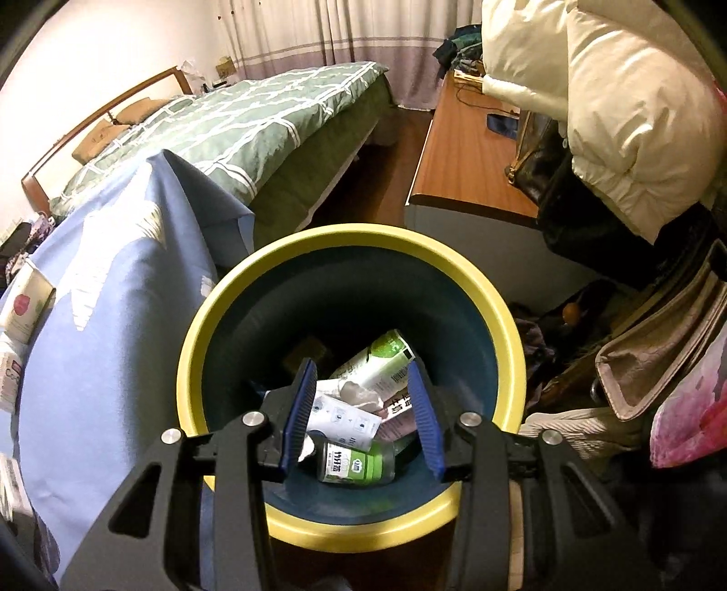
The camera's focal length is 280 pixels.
the depth at the spot at pixel (x=213, y=145)?

28.3 inches.

How far does the camera sit from the yellow-rimmed bin near (x=508, y=328)?

6.4 inches.

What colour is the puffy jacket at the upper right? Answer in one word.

Cream

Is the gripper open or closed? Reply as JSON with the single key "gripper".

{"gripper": "open"}

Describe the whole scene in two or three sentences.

A gripper is held over a round bin containing several bottles or containers and some crumpled white paper. To the left is a surface covered with a blue cloth, and behind it is a bed with a patterned green cover in front of curtains. On the right are a wooden-topped piece of furniture, a puffy cream-coloured jacket and some bags.

